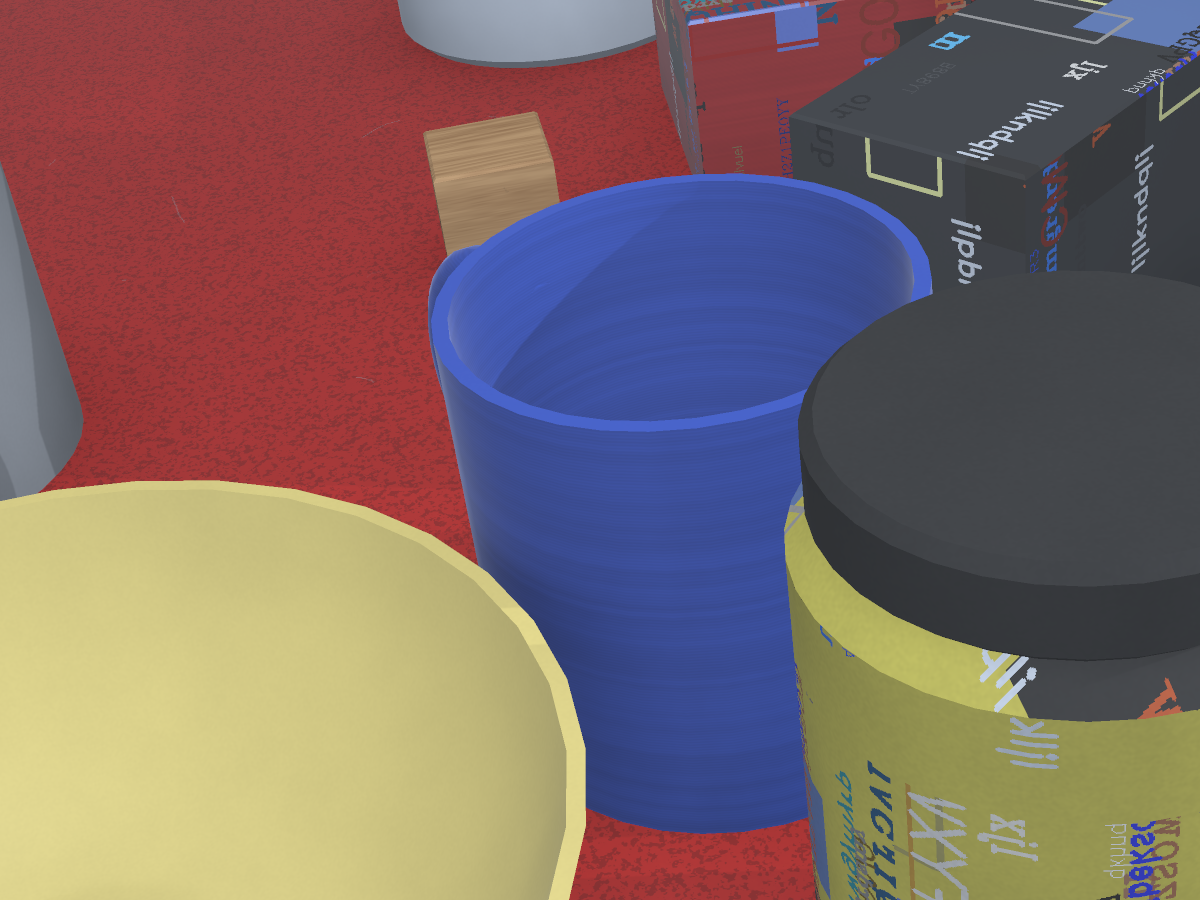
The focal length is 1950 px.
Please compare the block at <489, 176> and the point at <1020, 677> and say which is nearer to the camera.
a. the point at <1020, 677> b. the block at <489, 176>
a.
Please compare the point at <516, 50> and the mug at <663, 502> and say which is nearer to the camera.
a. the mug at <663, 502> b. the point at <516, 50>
a.
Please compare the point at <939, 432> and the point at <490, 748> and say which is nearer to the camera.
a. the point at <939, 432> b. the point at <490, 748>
a.
